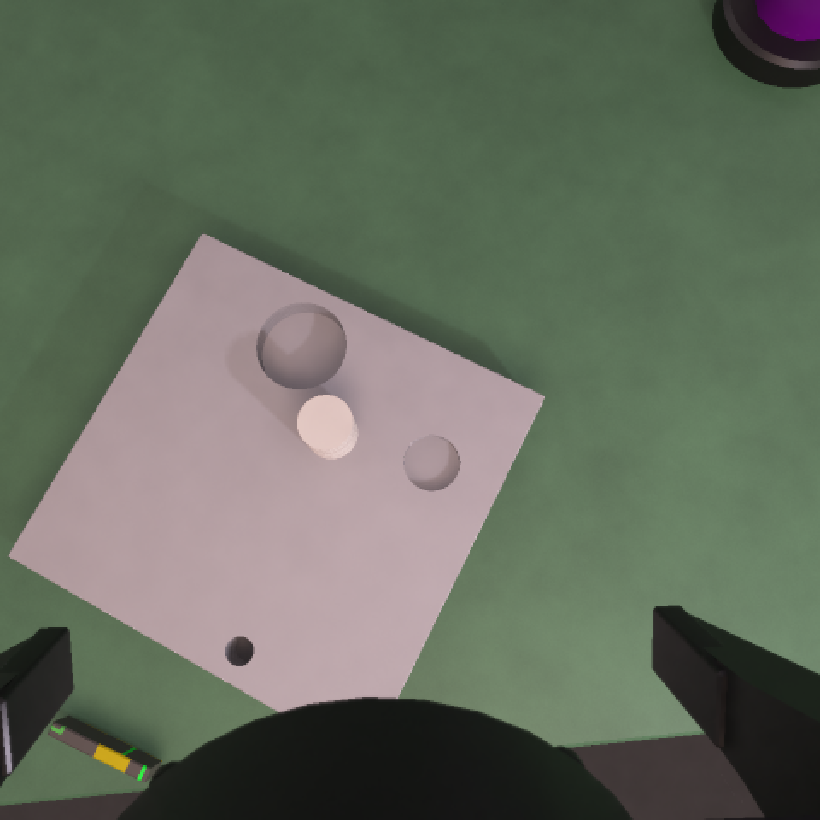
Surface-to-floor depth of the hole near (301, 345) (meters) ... 0.015
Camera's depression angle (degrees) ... 77
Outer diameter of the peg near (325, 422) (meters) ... 0.027
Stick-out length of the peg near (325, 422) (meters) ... 0.029
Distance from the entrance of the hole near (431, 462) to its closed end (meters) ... 0.005
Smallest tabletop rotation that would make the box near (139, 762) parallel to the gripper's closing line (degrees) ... 25
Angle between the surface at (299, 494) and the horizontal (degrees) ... 0
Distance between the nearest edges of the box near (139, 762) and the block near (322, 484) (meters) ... 0.055
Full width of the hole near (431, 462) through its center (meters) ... 0.029
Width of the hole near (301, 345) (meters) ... 0.049
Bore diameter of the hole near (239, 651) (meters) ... 0.014
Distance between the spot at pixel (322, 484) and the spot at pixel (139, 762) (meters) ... 0.164
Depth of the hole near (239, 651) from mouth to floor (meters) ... 0.022
